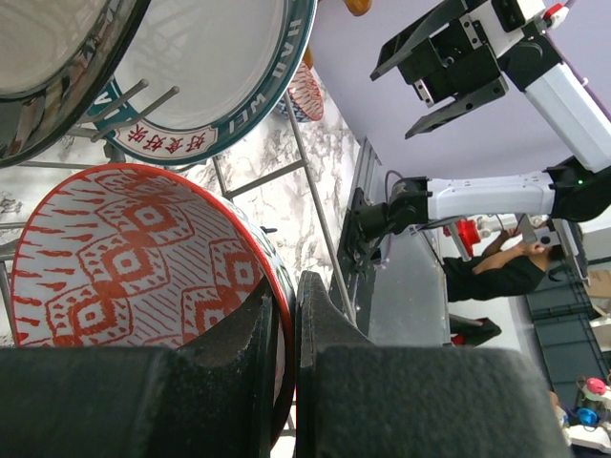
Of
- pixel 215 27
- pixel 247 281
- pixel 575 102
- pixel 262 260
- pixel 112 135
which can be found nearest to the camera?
pixel 262 260

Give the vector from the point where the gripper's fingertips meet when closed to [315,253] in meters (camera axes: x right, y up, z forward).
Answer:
(0.017, -0.011, 0.424)

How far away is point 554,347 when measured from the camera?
2.241 metres

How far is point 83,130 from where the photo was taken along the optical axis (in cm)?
26.5

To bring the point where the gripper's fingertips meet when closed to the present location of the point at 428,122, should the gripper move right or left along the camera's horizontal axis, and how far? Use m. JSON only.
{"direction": "right", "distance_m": 0.146}

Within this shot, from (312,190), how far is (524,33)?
33.0 cm

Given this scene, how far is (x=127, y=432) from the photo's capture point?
0.030m

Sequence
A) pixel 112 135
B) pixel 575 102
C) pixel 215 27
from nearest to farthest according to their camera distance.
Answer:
pixel 215 27 < pixel 112 135 < pixel 575 102

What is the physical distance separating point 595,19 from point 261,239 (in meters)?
0.854

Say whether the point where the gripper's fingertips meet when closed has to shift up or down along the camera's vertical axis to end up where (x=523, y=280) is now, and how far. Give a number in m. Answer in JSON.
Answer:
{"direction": "down", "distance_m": 0.218}

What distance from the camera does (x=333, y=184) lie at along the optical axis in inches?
27.99

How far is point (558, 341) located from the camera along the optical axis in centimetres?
225.1

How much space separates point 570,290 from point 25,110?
2891mm

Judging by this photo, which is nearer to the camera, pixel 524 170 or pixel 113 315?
pixel 113 315

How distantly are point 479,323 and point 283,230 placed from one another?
5.452ft

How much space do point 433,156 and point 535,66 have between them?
466 mm

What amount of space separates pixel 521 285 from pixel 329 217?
167.8cm

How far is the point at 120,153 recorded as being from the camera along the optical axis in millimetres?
283

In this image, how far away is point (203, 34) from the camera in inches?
9.80

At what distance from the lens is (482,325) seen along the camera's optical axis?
1841 millimetres

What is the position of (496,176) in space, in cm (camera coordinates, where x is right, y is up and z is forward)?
(47.0, 14.5, 93.1)

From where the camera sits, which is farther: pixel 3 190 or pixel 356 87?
pixel 356 87

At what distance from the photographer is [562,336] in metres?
2.253

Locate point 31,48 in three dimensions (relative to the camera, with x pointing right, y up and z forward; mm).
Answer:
(-111, 74, 148)

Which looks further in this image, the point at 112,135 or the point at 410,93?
the point at 410,93

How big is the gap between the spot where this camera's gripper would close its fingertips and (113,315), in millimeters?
92

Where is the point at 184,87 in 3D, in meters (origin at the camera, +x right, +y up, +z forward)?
(-0.086, 0.102, 0.258)
